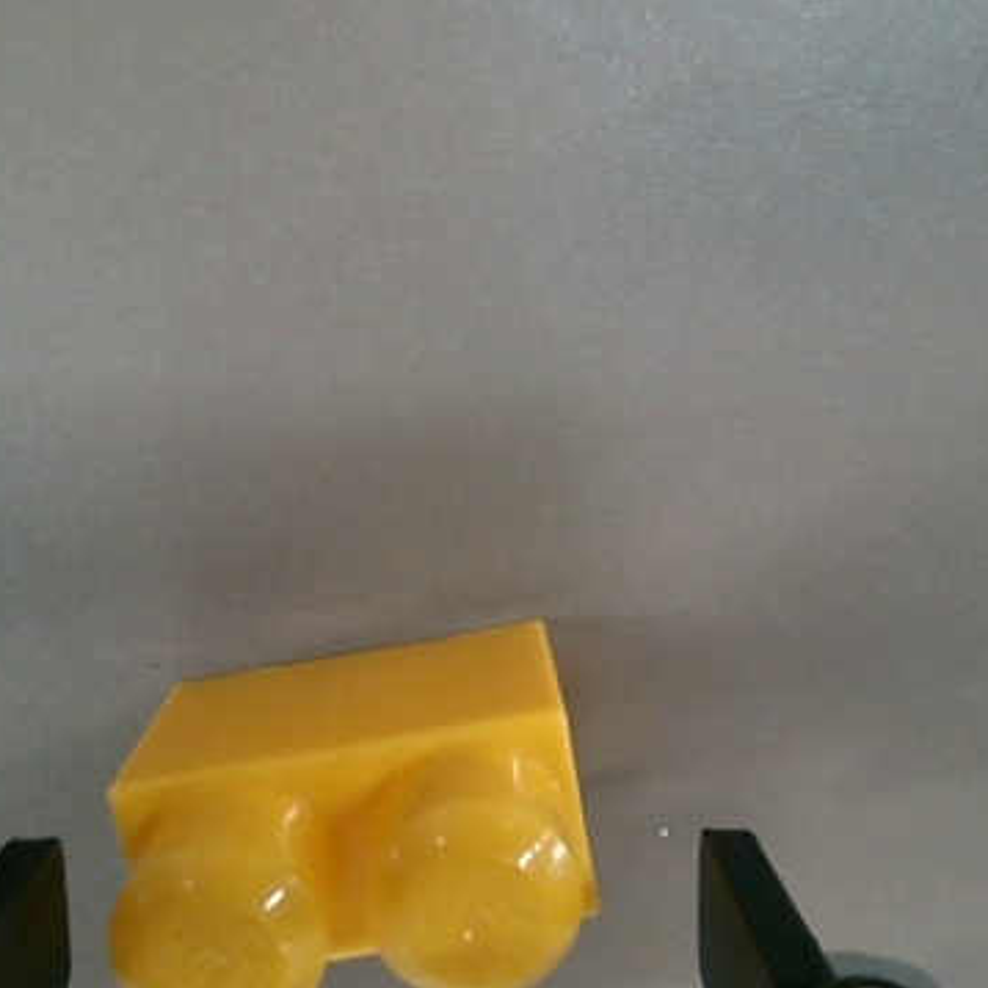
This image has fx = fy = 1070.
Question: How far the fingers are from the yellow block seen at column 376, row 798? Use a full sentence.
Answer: The gap from the gripper tips to the yellow block seen at column 376, row 798 is around 27 mm.

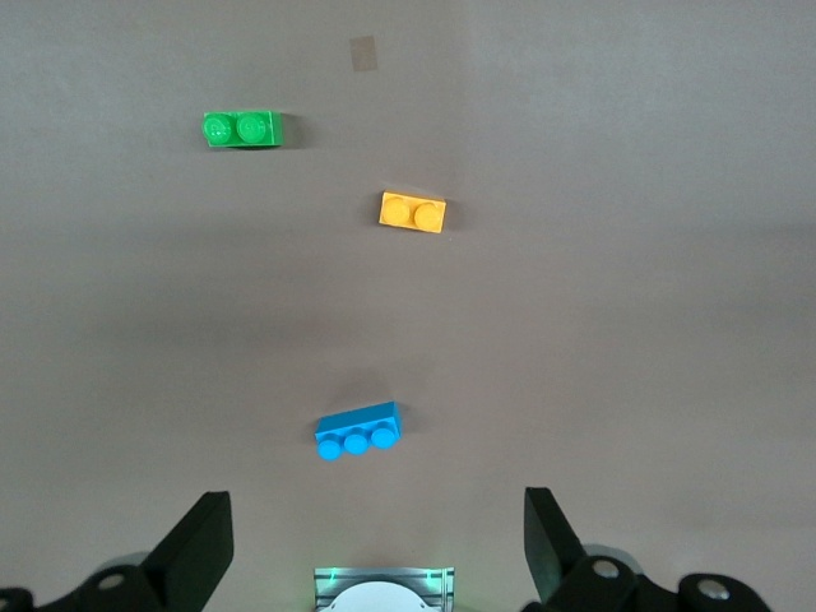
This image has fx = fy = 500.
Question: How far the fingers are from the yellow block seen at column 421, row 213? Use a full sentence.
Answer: The gap from the gripper tips to the yellow block seen at column 421, row 213 is around 354 mm.

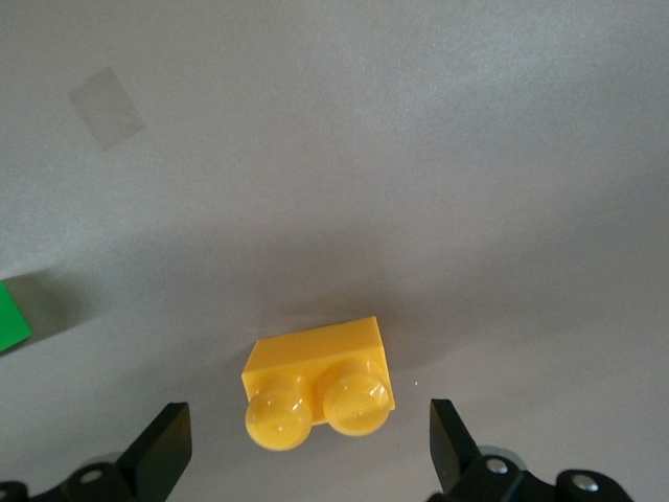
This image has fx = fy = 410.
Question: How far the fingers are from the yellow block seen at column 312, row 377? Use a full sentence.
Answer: The gap from the gripper tips to the yellow block seen at column 312, row 377 is around 14 mm.

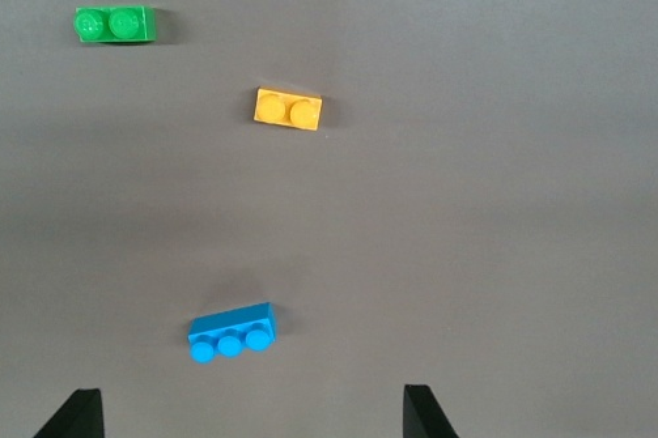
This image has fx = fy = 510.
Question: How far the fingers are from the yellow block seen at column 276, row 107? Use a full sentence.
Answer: The gap from the gripper tips to the yellow block seen at column 276, row 107 is around 355 mm.

